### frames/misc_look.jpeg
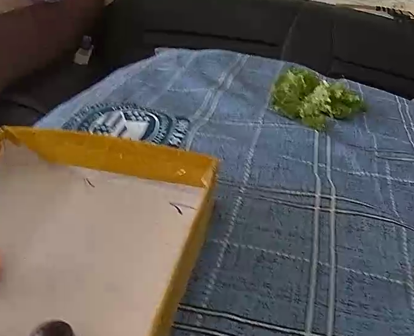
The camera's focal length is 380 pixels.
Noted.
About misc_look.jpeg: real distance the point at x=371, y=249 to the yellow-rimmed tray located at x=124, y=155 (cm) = 23.1
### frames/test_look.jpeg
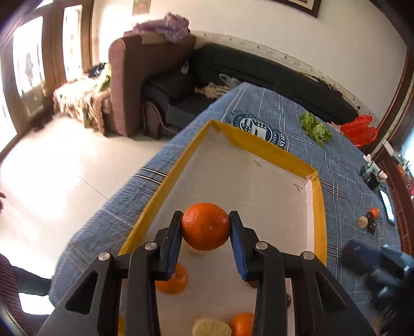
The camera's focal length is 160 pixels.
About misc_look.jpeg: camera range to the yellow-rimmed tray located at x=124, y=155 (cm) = 33.7
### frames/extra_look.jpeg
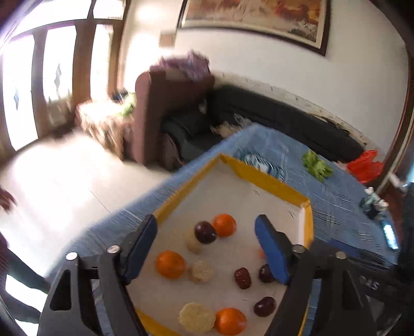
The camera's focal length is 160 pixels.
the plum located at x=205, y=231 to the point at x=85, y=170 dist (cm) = 169.2
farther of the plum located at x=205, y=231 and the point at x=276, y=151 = point at x=276, y=151
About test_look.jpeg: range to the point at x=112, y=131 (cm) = 131.3
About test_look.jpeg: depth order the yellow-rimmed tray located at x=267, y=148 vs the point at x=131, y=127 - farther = point at x=131, y=127
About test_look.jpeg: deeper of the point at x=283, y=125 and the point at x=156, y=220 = point at x=283, y=125
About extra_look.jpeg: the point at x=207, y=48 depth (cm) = 152.3
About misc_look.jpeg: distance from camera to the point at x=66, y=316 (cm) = 21.4
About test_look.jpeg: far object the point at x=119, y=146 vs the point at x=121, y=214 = point at x=119, y=146
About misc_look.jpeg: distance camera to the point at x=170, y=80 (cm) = 58.9
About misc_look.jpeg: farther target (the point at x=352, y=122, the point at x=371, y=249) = point at x=352, y=122
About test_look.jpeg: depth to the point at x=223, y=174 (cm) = 24.3
